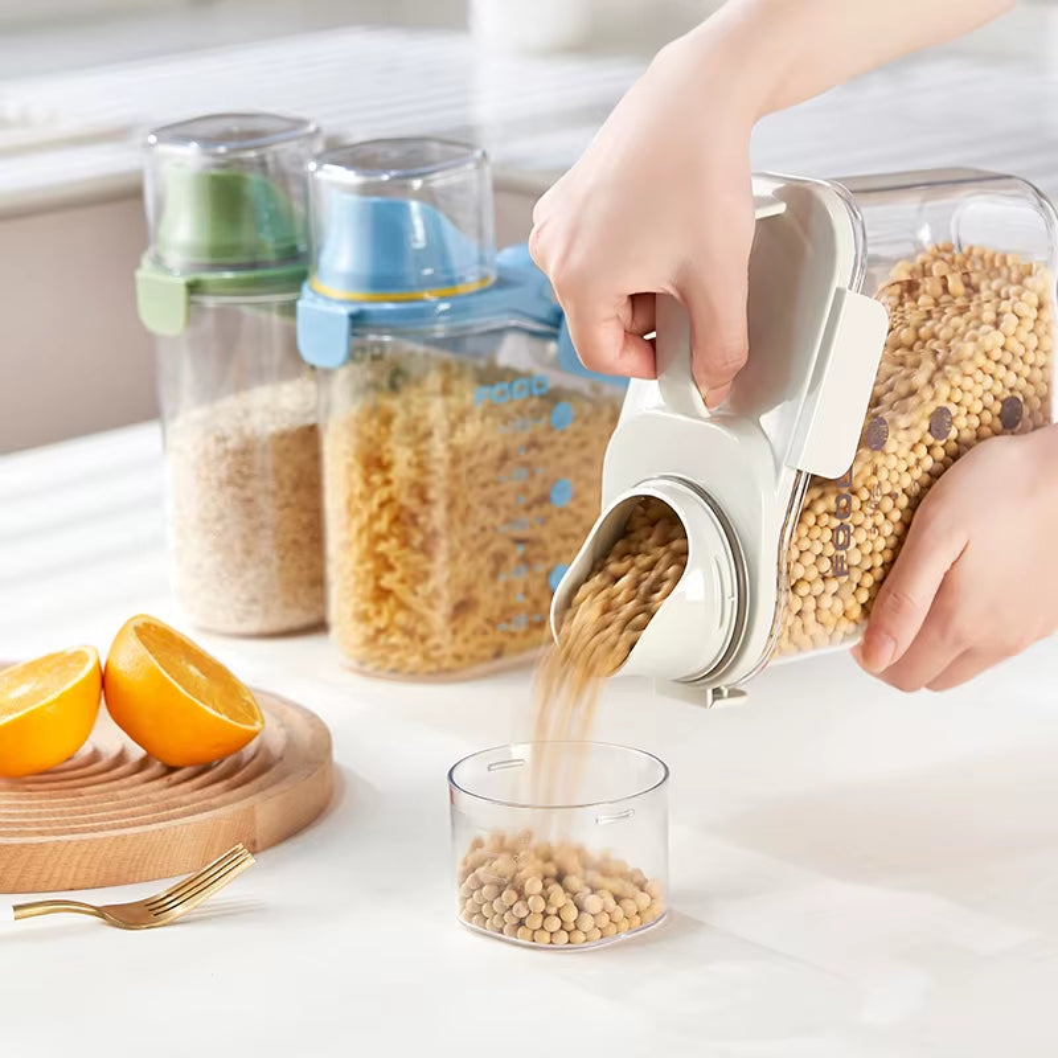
Is it more than 20 inches from the camera to the plastic handle loop? Answer: Yes.
The clear measuring cup at pixel (560,843) is how far from the gold fork at pixel (158,903) in inches? Answer: 6.1 inches.
Which is further off, the clear measuring cup at pixel (560,843) or the container with blue lid at pixel (441,413)? Answer: The container with blue lid.
